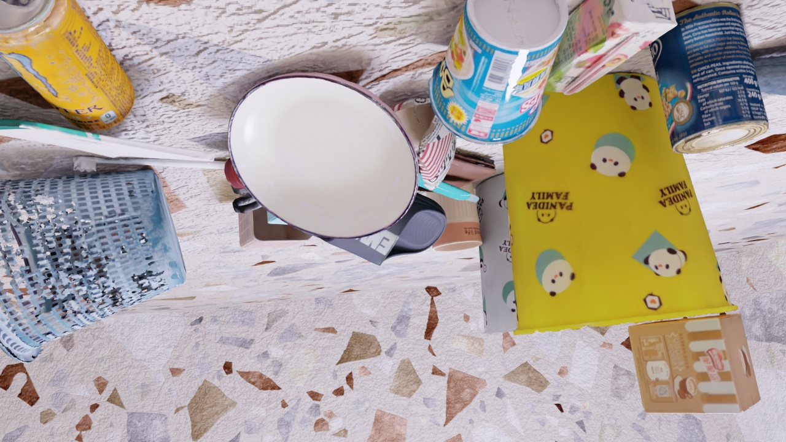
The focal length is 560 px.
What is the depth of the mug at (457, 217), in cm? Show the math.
Endpoints: (460, 186), (468, 248)
Actual size ~ 10.5 cm
Size in the image = sqrt((468 - 460)**2 + (248 - 186)**2) = 63 px
Depth = focal length * actual size / size in the image = 560 * 10.5 / 63 = 93.3 cm
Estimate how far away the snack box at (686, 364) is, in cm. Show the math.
Endpoints: (634, 361), (752, 362)
Actual size ~ 12.6 cm
Size in the image = sqrt((752 - 634)**2 + (362 - 361)**2) = 118 px
Depth = focal length * actual size / size in the image = 560 * 12.6 / 118 = 59.8 cm
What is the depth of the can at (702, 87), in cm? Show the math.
Endpoints: (688, 9), (723, 147)
Actual size ~ 12.5 cm
Size in the image = sqrt((723 - 688)**2 + (147 - 9)**2) = 142 px
Depth = focal length * actual size / size in the image = 560 * 12.5 / 142 = 49.3 cm
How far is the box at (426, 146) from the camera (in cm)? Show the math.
Endpoints: (408, 99), (441, 182)
Actual size ~ 10.1 cm
Size in the image = sqrt((441 - 408)**2 + (182 - 99)**2) = 89 px
Depth = focal length * actual size / size in the image = 560 * 10.1 / 89 = 63.6 cm
